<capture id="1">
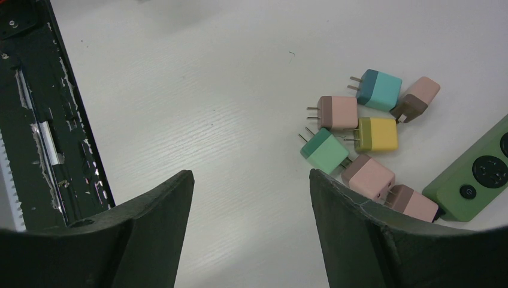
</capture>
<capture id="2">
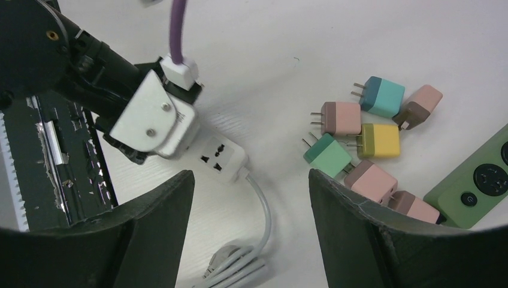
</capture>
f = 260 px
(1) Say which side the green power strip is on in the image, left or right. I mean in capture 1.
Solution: right
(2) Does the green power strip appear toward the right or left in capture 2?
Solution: right
